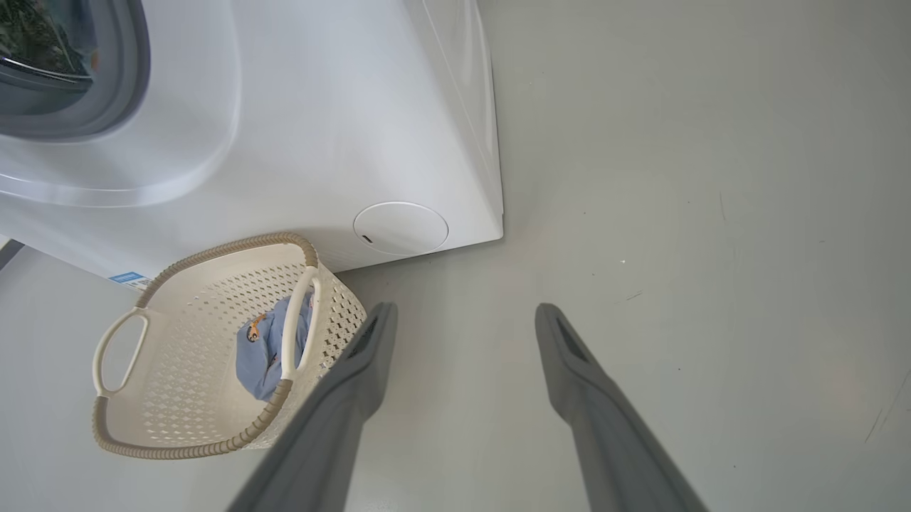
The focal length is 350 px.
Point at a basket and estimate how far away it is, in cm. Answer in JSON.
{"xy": [181, 413], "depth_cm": 42.6}
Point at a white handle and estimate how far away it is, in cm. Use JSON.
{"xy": [137, 311], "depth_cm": 41.1}
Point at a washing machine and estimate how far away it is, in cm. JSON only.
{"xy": [216, 121], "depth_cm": 27.7}
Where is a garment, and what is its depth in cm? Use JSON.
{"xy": [257, 365], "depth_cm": 45.4}
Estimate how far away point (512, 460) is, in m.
0.316
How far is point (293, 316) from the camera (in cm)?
29.4
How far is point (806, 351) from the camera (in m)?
0.277
